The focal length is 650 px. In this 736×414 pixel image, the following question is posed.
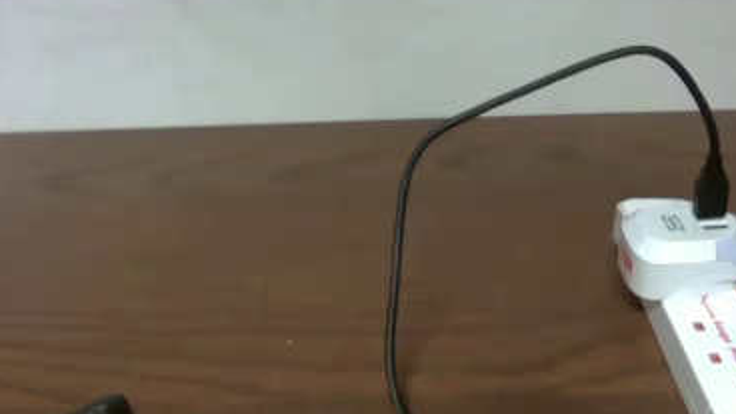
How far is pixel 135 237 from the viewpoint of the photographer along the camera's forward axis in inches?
18.95

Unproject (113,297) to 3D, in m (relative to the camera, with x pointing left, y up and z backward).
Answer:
(0.154, -0.056, -0.421)

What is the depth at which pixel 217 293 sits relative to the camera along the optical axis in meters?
0.41

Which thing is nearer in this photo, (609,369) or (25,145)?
(609,369)

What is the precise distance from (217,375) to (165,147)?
0.32 metres

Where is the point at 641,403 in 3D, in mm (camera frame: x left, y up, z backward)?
(-132, -94, -296)

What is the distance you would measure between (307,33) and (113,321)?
0.30 m

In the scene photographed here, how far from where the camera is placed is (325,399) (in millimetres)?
324

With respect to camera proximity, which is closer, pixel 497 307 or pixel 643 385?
pixel 643 385

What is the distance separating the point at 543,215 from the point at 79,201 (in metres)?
0.36

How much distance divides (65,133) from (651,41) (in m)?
0.55

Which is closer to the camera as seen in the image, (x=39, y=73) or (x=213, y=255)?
(x=213, y=255)

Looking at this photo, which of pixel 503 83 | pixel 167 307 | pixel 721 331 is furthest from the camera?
pixel 503 83

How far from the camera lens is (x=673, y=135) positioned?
53.2 cm

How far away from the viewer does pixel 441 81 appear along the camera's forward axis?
23.42 inches

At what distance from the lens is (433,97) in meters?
0.60

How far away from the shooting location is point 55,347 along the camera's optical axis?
0.39m

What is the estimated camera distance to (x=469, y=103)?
0.60 m

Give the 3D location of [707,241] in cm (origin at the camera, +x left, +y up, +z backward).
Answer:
(-17.6, -1.8, -31.6)

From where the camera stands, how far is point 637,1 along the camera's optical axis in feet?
1.79

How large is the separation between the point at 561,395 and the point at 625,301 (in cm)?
8.4

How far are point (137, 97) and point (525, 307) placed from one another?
0.43 meters

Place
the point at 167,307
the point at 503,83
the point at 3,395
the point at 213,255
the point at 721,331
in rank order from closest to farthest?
the point at 721,331 < the point at 3,395 < the point at 167,307 < the point at 213,255 < the point at 503,83
